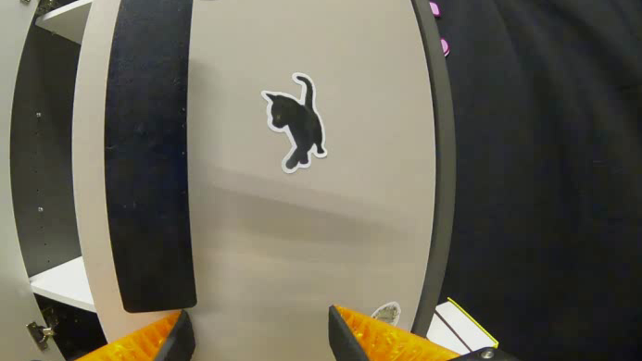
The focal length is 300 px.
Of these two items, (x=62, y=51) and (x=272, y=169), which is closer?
(x=272, y=169)

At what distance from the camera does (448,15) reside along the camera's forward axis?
2.310ft

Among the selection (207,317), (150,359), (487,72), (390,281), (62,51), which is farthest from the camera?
(487,72)

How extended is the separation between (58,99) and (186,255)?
18.30 inches

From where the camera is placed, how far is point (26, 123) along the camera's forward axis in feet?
0.848

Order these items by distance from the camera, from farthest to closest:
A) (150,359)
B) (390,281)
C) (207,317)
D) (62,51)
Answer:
(62,51) > (390,281) > (207,317) > (150,359)

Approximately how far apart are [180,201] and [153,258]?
0.110ft

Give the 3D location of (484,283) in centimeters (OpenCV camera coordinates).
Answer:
(50.6, 34.0, 73.8)

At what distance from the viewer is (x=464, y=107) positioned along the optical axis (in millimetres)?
711

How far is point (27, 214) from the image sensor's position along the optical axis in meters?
0.266

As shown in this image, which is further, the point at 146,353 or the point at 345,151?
the point at 345,151

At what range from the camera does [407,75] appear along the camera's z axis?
0.186m

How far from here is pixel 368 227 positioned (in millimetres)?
179

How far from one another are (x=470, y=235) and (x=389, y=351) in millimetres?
732

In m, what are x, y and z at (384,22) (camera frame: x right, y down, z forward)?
(0.051, -0.122, 0.177)

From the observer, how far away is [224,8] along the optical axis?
13.2 centimetres

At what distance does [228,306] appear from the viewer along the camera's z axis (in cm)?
14.7

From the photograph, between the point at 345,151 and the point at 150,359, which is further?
the point at 345,151

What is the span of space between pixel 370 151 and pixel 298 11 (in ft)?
0.346

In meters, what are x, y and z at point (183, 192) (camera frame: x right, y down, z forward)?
(-0.059, 0.006, 0.119)

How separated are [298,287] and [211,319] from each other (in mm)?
55

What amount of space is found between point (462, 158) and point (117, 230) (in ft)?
2.528

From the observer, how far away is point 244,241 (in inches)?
5.82
